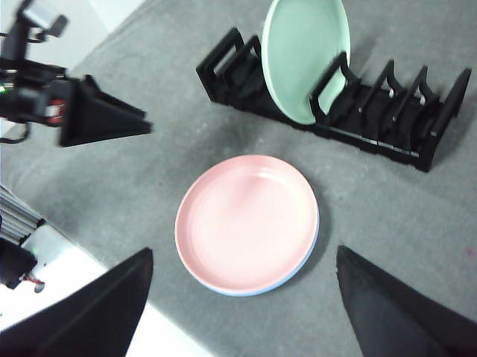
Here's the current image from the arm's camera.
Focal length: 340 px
- In which horizontal direction in the image must the green plate at (x=305, y=31) be moved to line up with the gripper?
= left
- right or left: where does the green plate at (x=305, y=31) have to go to get to the black rack at (x=398, y=123)?
= right
- Which direction in the image, down or up, should the green plate at (x=305, y=31) be moved toward the black rack at (x=398, y=123)?
= down
- Relative to where the black rack at (x=398, y=123) is in the frame, is the pink plate at (x=247, y=219) up or down?
= down
- Seen in the photo, is the black rack at (x=398, y=123) positioned left or right of the pink plate at (x=247, y=219)?
= right
